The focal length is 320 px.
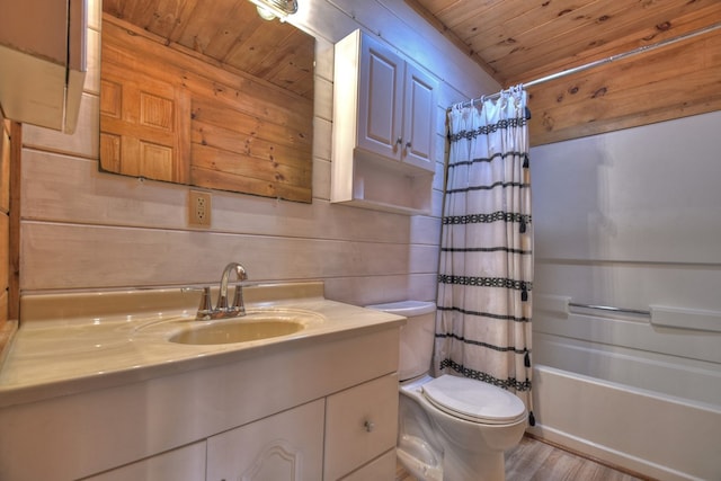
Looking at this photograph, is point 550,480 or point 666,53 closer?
point 550,480

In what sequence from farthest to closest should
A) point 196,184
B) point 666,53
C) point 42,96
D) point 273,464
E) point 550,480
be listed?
point 666,53
point 550,480
point 196,184
point 273,464
point 42,96

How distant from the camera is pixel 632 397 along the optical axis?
5.03 feet

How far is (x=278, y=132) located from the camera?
126cm

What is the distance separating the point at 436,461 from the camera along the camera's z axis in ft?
4.63

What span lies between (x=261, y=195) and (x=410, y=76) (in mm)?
960

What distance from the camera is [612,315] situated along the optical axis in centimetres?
209

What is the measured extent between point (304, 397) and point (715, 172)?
2474 mm

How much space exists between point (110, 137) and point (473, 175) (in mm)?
1672

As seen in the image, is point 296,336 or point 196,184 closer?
point 296,336

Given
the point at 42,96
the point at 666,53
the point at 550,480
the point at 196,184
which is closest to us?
the point at 42,96

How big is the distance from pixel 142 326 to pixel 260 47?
1.06 meters

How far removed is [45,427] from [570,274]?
265cm

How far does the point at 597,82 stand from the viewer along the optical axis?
2119mm

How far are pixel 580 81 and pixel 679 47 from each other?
0.48 metres

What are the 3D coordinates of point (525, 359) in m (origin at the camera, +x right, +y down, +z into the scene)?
(0.86, 0.63, 1.66)

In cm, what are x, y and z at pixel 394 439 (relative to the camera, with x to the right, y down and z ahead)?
(12, 67, 106)

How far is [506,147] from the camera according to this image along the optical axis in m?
1.73

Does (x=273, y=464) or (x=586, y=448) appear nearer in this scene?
(x=273, y=464)

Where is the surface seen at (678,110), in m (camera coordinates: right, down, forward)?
(1.88, -0.76, 1.87)

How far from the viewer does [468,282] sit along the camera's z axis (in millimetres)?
1815

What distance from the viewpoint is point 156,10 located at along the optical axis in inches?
38.4

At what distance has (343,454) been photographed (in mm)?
890
